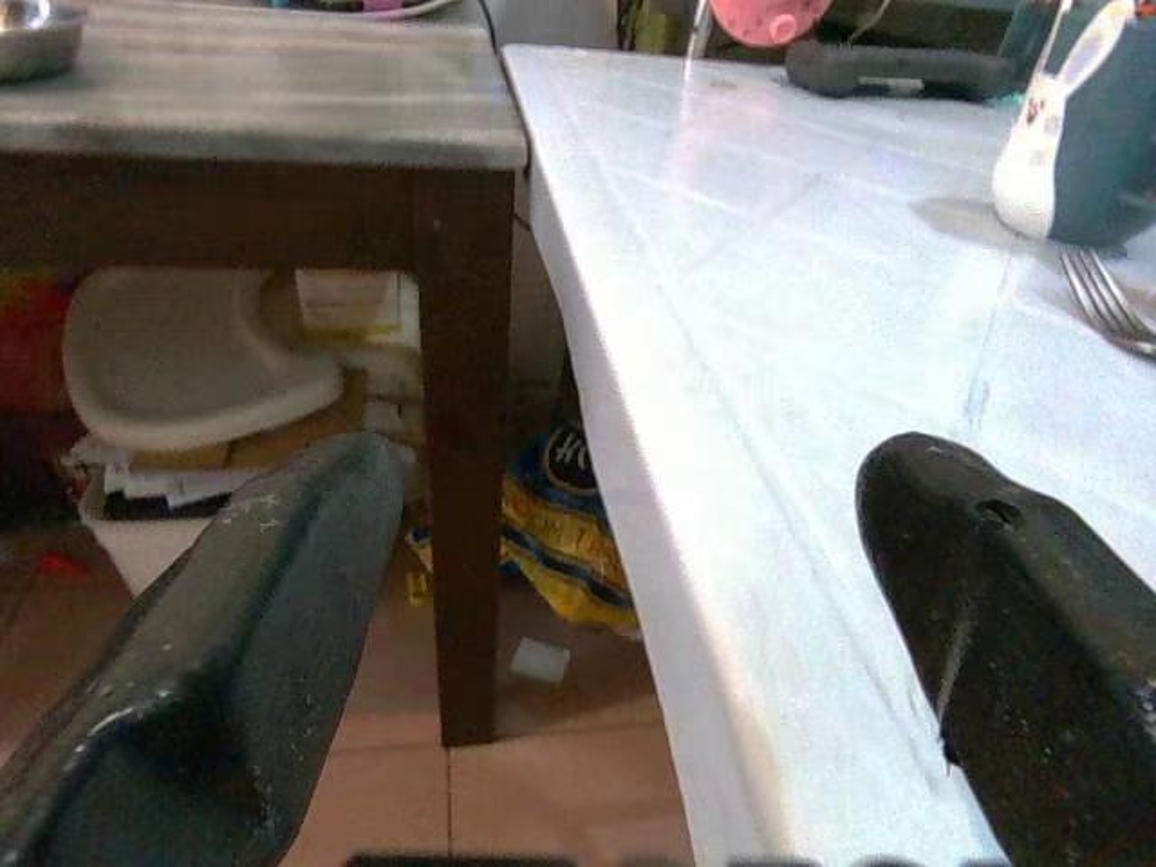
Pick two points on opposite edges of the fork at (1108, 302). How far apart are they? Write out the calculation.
Real size: about 1.7 cm
Opposite edges: (1088, 318), (1123, 292)
Size in pixels = sqrt((1123 - 1088)^2 + (318 - 292)^2) = 44 px
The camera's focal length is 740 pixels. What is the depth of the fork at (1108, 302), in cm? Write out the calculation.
Distance from the camera = focal length * real size / size in pixels = 740 * 1.7 / 44 = 28.6 cm
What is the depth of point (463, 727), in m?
0.860
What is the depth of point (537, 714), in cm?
89.9
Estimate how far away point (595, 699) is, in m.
0.920
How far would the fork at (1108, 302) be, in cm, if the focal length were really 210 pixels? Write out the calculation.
Distance from the camera = focal length * real size / size in pixels = 210 * 1.7 / 44 = 8.1 cm
